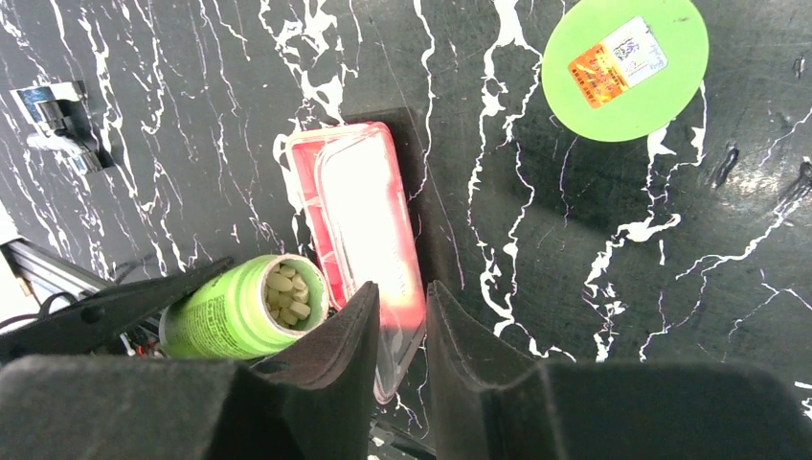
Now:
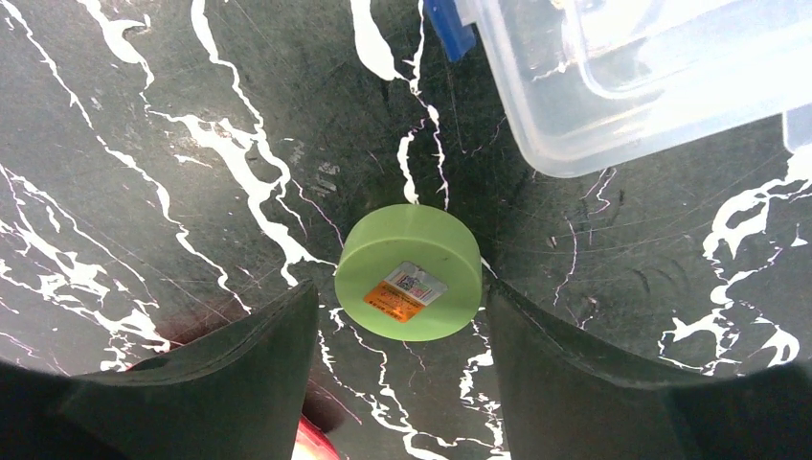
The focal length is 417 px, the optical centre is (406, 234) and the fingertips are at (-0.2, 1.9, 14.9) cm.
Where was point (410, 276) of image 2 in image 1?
[633, 39]
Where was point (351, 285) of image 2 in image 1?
[565, 43]
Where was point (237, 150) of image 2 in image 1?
out of view
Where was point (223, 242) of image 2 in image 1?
[450, 7]
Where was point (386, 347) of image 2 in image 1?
[539, 182]
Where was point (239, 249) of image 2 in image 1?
[461, 18]
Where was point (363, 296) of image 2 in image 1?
[569, 62]
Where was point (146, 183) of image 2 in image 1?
out of view
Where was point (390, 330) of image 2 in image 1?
[575, 116]
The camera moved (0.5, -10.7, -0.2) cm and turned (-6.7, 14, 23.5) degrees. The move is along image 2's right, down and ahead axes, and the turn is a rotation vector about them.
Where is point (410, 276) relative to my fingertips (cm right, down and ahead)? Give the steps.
Match in image 1: (633, 39)
Lens distortion: small
With the camera's turn undone = (633, 39) rotated by (6.7, -14, -23.5) degrees = (426, -62)
Disparity in y = -62 - 276 = -338 px
Pixels from centre = -62 - 234 = -296 px
Depth = (focal length · move down - pixels from centre · move ahead) / disparity = (417 · (-10.7) - (-296) · (-0.2)) / (-338) = (-4461.9 - 59.2) / (-338) = -4521.1 / (-338) = 13.4 cm
Right of the camera = (x - centre x) · depth / focal length = (410 - 406) · 13.4 / 417 = 0.1 cm
Down from the camera = (y - centre y) · depth / focal length = (276 - 234) · 13.4 / 417 = 1.3 cm
From the fingertips = (right, down, depth) - fingertips = (0.1, 1.3, 13.4) - (-0.2, 1.9, 14.9) = (0.3, -0.6, -1.5) cm
Would closing now pinch that exact spot? maybe
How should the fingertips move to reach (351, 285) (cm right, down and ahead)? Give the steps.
Match in image 1: (565, 43)
Lens distortion: small
With the camera's turn undone = (565, 43) rotated by (6.7, -14, -23.5) degrees = (366, -39)
Disparity in y = -39 - 285 = -324 px
Pixels from centre = -39 - 234 = -273 px
Depth = (focal length · move down - pixels from centre · move ahead) / disparity = (417 · (-10.7) - (-273) · (-0.2)) / (-324) = (-4461.9 - 54.6) / (-324) = -4516.5 / (-324) = 13.9 cm
Right of the camera = (x - centre x) · depth / focal length = (351 - 406) · 13.9 / 417 = -1.8 cm
Down from the camera = (y - centre y) · depth / focal length = (285 - 234) · 13.9 / 417 = 1.7 cm
From the fingertips = (right, down, depth) - fingertips = (-1.8, 1.7, 13.9) - (-0.2, 1.9, 14.9) = (-1.6, -0.2, -1.0) cm
Would closing now pinch that exact spot? yes
